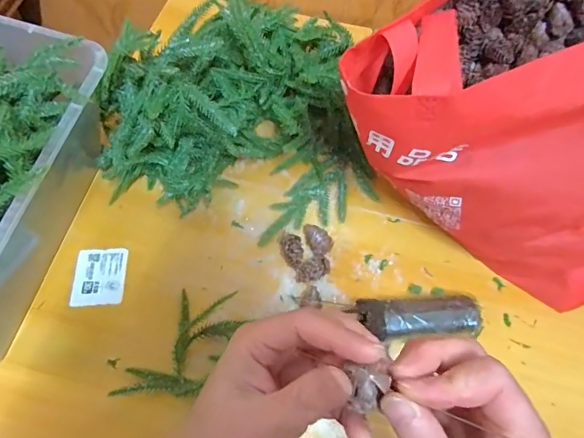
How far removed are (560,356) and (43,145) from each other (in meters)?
0.483

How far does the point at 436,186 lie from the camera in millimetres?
368

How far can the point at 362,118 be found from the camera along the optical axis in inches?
12.75

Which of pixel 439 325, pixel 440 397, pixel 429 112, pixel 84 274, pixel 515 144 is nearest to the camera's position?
pixel 440 397

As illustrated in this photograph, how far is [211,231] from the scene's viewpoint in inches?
18.01

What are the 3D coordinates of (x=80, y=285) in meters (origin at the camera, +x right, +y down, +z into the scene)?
(-0.206, 0.065, 0.425)

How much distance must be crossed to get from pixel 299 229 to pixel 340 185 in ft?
0.238

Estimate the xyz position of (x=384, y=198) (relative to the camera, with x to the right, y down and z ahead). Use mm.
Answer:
(101, -23, 480)

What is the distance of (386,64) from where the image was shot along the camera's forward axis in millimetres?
292

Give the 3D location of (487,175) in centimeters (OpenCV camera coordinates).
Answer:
(15.6, -3.5, 34.7)

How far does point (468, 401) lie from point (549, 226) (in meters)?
0.237

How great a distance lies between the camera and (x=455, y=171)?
0.352 metres

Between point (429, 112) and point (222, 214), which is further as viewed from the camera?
point (222, 214)

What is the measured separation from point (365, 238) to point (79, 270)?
0.290 meters

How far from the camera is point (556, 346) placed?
0.410 meters

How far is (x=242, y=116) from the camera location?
0.458 meters

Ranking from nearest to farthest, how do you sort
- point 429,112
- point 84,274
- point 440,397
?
point 440,397, point 429,112, point 84,274

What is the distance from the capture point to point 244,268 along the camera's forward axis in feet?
1.449

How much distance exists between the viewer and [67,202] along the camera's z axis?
17.87 inches

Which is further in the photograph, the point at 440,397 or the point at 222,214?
the point at 222,214

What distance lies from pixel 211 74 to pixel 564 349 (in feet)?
1.468

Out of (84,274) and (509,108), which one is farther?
(84,274)
